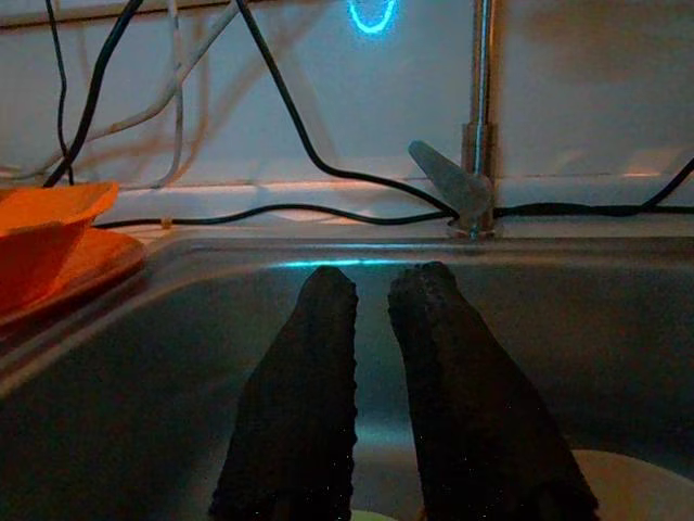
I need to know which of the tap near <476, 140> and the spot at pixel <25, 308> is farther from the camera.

The tap near <476, 140> is the farther one.

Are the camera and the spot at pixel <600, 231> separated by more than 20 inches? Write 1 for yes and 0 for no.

0

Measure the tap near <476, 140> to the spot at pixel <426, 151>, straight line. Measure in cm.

About 4.6 centimeters apart.

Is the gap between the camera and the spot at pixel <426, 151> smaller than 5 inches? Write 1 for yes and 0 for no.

0

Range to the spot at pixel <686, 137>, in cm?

The depth is 35.1 centimeters.

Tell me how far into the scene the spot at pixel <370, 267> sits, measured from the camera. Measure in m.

I'd say 0.335 meters.

